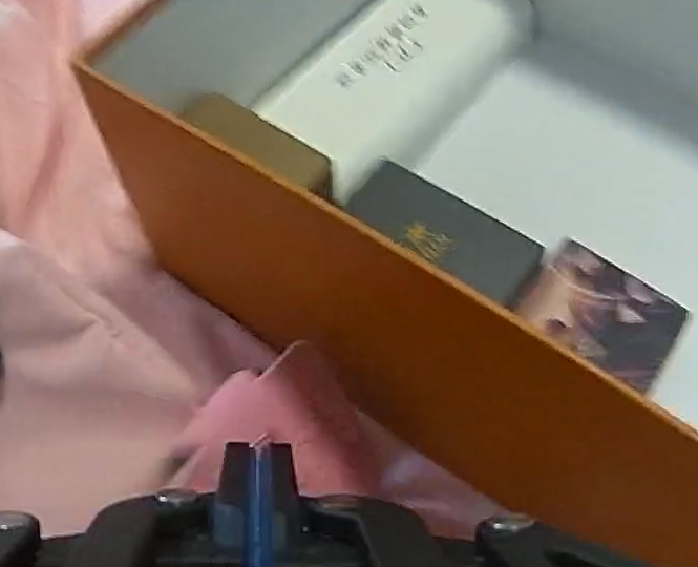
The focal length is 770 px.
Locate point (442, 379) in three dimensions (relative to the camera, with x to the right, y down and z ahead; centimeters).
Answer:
(2.6, 2.7, 21.9)

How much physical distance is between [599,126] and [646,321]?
0.374 ft

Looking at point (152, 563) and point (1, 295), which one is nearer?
point (152, 563)

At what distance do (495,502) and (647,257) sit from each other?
0.407ft

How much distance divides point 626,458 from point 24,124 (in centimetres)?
28.6

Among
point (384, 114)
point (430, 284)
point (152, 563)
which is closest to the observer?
point (152, 563)

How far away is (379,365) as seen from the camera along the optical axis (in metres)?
0.24

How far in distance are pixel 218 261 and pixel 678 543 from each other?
0.17 m

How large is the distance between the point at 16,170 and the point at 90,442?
0.504 ft

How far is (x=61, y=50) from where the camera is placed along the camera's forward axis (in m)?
0.36

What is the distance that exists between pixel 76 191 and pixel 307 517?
265 mm

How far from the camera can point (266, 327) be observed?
0.28 metres

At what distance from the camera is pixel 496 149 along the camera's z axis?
1.134 ft

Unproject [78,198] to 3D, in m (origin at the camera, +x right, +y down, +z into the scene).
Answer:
(-0.118, -0.037, 0.329)

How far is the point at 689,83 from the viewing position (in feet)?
1.12

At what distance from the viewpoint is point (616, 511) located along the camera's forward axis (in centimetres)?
20.4

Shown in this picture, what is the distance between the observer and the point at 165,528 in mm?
95

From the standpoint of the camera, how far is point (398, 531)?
91 mm

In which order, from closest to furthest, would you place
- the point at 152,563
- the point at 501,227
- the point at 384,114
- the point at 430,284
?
the point at 152,563, the point at 430,284, the point at 501,227, the point at 384,114

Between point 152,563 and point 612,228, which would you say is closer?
point 152,563

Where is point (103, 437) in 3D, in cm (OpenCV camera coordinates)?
(-7.1, 4.5, 21.8)

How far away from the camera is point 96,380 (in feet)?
0.71

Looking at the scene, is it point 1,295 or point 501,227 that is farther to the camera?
point 501,227
